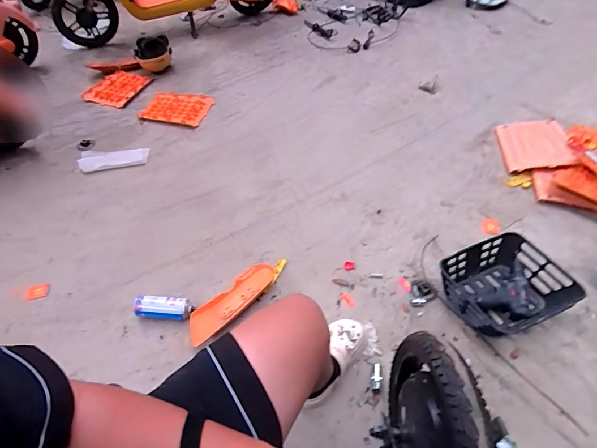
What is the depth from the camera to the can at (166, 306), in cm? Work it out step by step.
Edge pixels: (134, 305), (192, 309)
True size parallel to the image plane: about 18.4 cm
Size in the image = sqrt((192 - 134)^2 + (309 - 305)^2) = 58 px
Focal length: about 370 px
Depth = focal length * true size / size in the image = 370 * 18.4 / 58 = 117.4 cm
